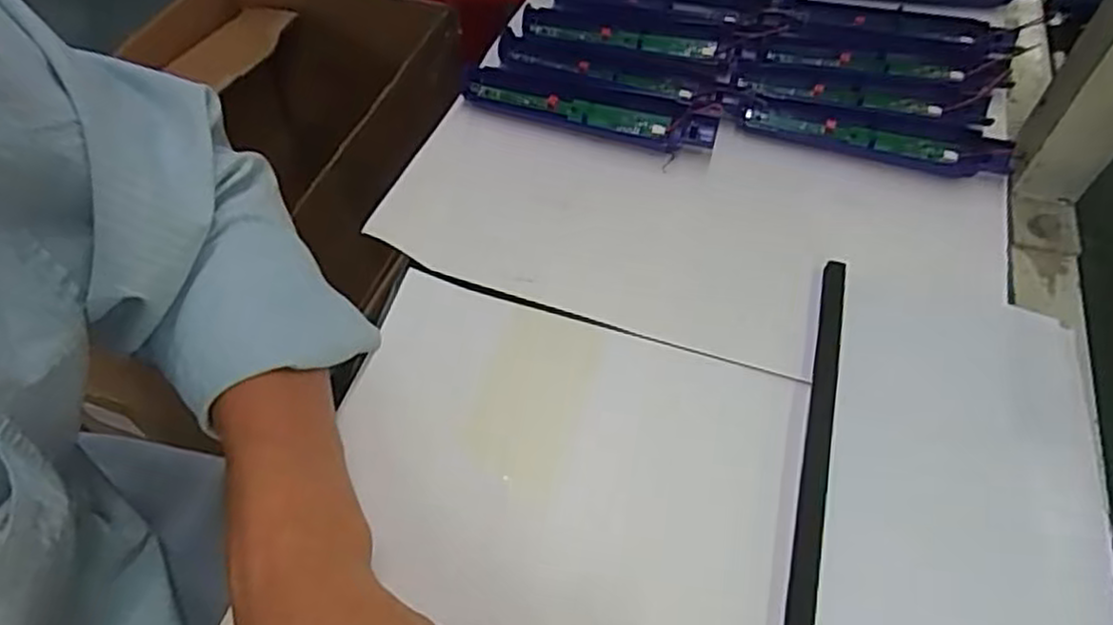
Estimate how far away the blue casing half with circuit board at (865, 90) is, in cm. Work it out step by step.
Endpoints: (734, 84), (990, 105)
Actual span ~ 17.9 cm
Span in the image = sqrt((990 - 734)**2 + (105 - 84)**2) = 257 px
Focal length ~ 730 px
Depth = focal length * actual span / span in the image = 730 * 17.9 / 257 = 50.8 cm
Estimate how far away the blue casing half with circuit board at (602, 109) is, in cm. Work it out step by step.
Endpoints: (465, 80), (713, 139)
Actual span ~ 17.2 cm
Span in the image = sqrt((713 - 465)**2 + (139 - 80)**2) = 255 px
Depth = focal length * actual span / span in the image = 730 * 17.2 / 255 = 49.2 cm
